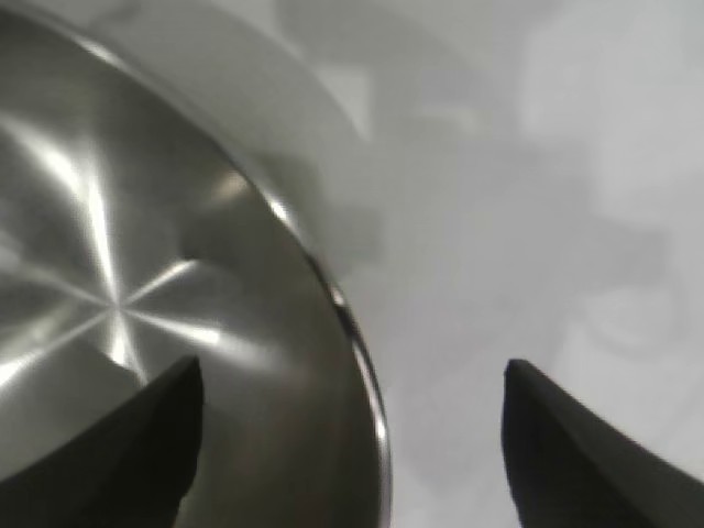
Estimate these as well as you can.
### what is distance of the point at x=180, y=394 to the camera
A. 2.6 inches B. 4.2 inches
B.

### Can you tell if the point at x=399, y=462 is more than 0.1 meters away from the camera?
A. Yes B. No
A.

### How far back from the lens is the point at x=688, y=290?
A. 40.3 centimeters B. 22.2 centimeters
B.

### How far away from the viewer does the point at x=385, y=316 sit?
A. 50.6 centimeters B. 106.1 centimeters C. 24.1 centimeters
C.

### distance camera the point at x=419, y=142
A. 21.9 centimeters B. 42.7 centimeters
A.

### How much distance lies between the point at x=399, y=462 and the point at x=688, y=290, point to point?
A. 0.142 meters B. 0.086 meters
A.

